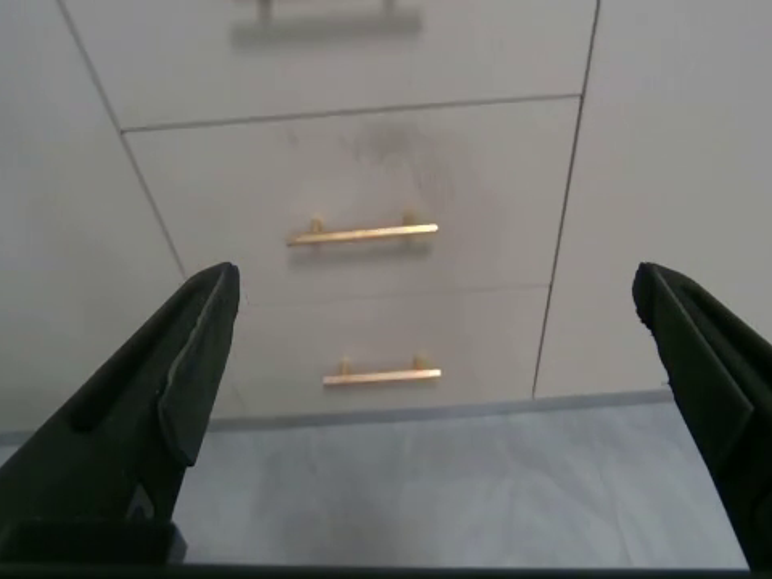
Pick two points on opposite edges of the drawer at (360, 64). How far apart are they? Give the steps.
Real size ≈ 39.2 cm
Edges: (94, 64), (584, 64)
Size in the image = 584 - 94 = 490 px
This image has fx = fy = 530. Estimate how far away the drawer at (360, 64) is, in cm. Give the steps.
Depth = focal length × real size / size in the image = 530 × 39.2 / 490 = 42.4 cm
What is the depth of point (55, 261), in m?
0.551
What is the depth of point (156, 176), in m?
0.482
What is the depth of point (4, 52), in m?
0.397
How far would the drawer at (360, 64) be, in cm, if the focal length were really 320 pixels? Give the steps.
Depth = focal length × real size / size in the image = 320 × 39.2 / 490 = 25.6 cm
